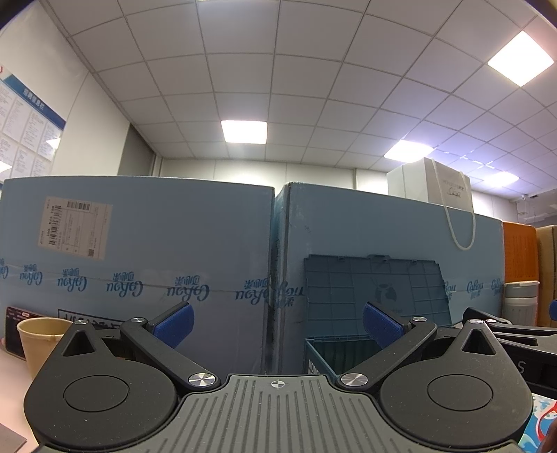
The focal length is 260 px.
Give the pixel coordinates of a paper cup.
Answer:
[42,335]

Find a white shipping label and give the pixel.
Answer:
(75, 232)

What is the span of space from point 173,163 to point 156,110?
1.452 meters

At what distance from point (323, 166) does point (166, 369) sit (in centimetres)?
432.5

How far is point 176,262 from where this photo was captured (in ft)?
0.987

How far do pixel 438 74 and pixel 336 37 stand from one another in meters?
1.011

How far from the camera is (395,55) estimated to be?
1595 millimetres

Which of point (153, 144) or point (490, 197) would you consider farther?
point (490, 197)

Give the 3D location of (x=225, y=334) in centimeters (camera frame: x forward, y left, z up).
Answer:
(30.5, 6.6, -11.6)

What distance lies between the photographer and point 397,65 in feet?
5.605

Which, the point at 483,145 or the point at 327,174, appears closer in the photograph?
the point at 483,145

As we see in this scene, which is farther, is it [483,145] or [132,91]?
[483,145]

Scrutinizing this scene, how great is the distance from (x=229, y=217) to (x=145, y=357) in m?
0.258

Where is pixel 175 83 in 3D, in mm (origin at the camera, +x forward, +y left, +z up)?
(2118, 1034, 1583)

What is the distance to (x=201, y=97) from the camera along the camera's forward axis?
94.70 inches

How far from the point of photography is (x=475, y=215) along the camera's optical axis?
372 millimetres

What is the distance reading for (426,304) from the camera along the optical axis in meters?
0.288

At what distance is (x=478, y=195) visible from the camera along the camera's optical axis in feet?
13.406

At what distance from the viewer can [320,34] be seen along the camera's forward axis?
1.512 meters
